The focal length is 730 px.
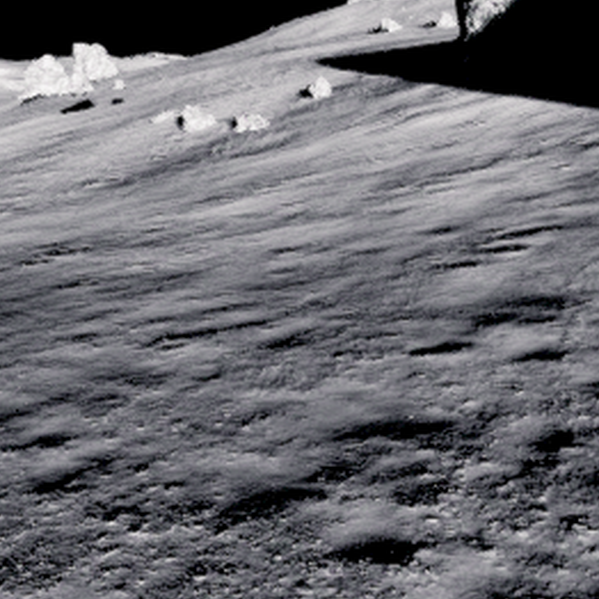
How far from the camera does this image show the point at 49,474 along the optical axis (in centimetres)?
765

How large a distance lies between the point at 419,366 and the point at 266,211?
36.6 feet

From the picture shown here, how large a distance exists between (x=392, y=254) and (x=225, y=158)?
1716 centimetres

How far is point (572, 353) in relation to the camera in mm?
9490

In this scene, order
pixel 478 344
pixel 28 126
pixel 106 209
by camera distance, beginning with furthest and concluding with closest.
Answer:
pixel 28 126
pixel 106 209
pixel 478 344

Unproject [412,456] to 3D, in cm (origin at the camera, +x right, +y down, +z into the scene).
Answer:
(99, 141, 754)

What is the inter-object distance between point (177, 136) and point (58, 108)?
99.9ft

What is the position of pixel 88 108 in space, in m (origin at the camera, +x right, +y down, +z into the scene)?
(-17.59, -15.85, 57.22)

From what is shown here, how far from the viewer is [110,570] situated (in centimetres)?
609

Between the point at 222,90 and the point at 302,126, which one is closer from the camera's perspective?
the point at 302,126

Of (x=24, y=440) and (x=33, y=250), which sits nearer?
(x=24, y=440)

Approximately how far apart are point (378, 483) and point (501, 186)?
12484 mm

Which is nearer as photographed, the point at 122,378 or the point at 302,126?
the point at 122,378

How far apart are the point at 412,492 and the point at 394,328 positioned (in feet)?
13.4

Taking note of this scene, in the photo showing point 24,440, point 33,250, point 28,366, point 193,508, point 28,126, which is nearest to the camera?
point 193,508

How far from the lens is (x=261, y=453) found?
25.5 feet

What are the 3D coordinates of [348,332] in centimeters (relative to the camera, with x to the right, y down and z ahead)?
(61, 40, 1084)

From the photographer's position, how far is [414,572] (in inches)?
234

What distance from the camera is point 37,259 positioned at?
61.6 feet

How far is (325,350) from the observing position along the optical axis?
404 inches

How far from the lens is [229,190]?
925 inches

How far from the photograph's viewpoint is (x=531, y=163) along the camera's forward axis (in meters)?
19.7

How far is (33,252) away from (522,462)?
51.8ft
